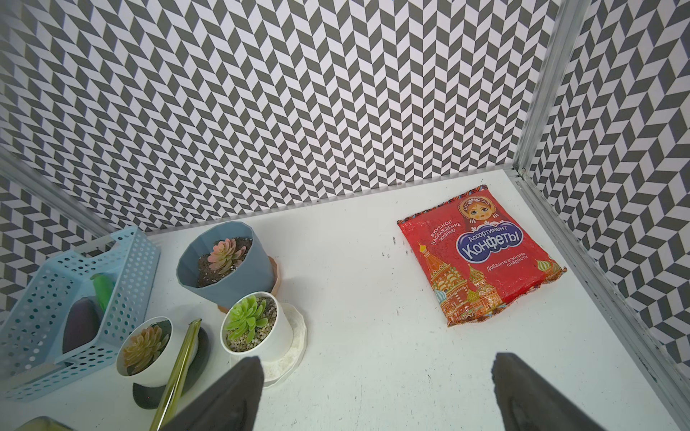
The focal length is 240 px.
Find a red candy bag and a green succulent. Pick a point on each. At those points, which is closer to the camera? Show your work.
Red candy bag: pixel (482, 262), depth ≈ 42.4 cm
Green succulent: pixel (245, 311), depth ≈ 36.8 cm
Comparison: 36.8 < 42.4
Closer: green succulent
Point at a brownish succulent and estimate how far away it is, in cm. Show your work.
Pixel: (142, 351)
Opposite edges: (134, 337), (154, 360)
Size in the image = √((154 - 134)² + (360 - 337)²) = 30 px
True size ≈ 5.0 cm
Distance = focal length · true size / size in the image = 240 · 5.0 / 30 = 40.0 cm
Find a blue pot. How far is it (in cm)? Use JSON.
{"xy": [250, 279], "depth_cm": 43.6}
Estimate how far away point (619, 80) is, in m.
0.38
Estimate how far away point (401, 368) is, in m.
0.38
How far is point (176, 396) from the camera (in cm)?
35.9
